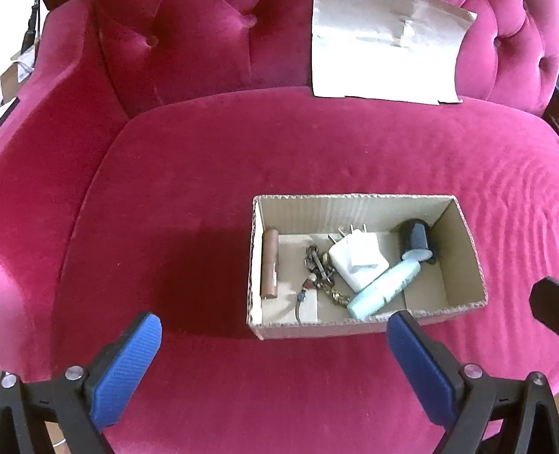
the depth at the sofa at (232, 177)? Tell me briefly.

I'd say 345mm.

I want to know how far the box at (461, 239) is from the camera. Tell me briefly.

It's 219mm away.

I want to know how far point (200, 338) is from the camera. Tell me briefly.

Approximately 245mm.

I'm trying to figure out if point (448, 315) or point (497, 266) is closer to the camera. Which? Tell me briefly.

Going with point (448, 315).

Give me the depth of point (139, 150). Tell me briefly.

It's roughly 404mm from the lens.

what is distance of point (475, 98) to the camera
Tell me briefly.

Roughly 408mm from the viewpoint.

